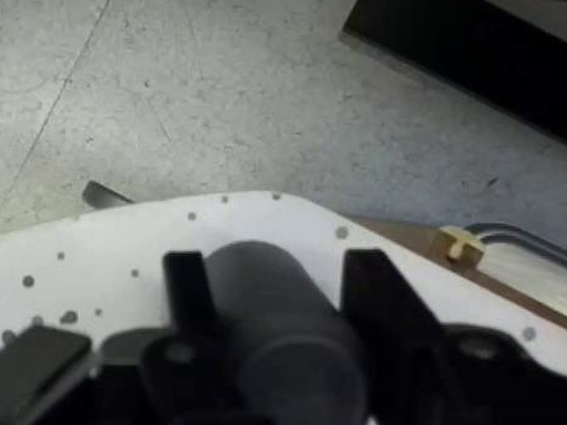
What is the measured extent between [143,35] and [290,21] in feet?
0.408

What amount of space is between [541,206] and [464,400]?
2.344 ft

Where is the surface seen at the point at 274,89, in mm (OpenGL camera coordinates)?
(-9, 105, -775)

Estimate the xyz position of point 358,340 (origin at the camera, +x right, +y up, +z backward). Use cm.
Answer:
(1.2, -2.1, -15.4)

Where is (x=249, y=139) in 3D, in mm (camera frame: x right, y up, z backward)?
(-30, 62, -773)

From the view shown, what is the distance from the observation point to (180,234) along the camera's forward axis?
7.90 inches

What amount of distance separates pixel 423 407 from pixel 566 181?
706 millimetres

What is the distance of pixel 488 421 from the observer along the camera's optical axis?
0.108 meters

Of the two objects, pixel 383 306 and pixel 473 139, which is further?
pixel 473 139

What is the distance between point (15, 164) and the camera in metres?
0.749

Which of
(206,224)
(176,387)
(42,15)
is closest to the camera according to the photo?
(176,387)

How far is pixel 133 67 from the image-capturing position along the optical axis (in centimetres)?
76.0

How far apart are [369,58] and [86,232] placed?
2.006 ft

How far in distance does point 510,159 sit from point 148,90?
12.19 inches

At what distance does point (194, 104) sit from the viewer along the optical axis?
76.7 cm

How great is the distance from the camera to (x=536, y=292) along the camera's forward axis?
343 mm

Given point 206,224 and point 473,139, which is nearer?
point 206,224

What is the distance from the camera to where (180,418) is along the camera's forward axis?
10.5 cm

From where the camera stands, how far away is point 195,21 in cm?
76.6

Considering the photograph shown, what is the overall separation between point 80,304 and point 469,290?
0.282ft

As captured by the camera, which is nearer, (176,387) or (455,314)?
(176,387)

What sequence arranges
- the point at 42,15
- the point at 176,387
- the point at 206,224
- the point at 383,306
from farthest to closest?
the point at 42,15 > the point at 206,224 > the point at 383,306 > the point at 176,387

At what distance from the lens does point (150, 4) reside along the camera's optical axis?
0.761 meters
